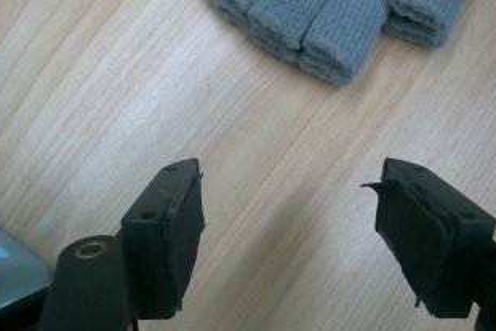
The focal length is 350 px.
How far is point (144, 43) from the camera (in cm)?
14.9
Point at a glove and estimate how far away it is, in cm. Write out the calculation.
Position in the image: (421, 19)
Edge pixels: (386, 23), (453, 23)
Size in pixels = 453 - 386 = 67 px
Actual size ~ 2.7 cm
Distance = focal length * actual size / size in pixels = 350 * 2.7 / 67 = 14.1 cm
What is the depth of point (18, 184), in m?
0.14
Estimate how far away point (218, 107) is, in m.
0.15
